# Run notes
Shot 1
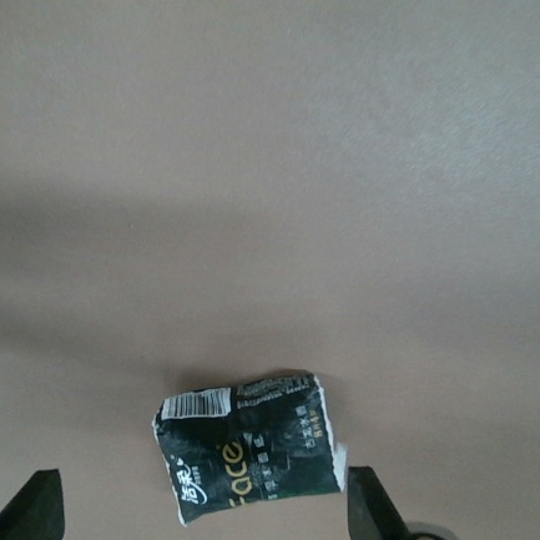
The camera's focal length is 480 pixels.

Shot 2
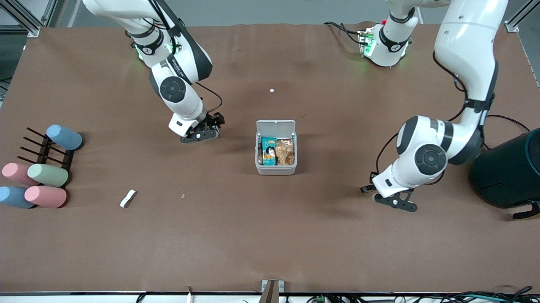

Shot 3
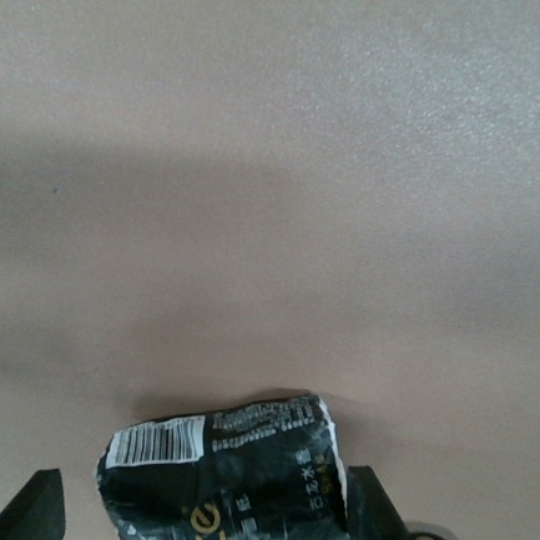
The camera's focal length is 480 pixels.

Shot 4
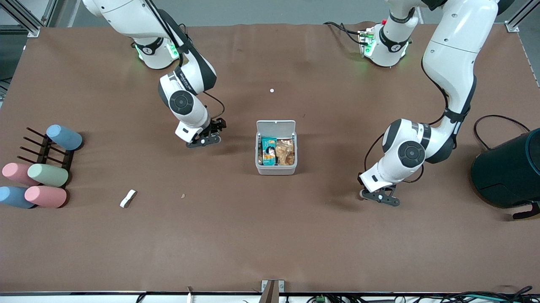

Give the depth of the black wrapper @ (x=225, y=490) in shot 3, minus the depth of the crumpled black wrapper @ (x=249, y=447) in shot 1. -58 mm
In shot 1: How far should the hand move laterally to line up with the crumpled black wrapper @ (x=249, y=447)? Right by 16 mm
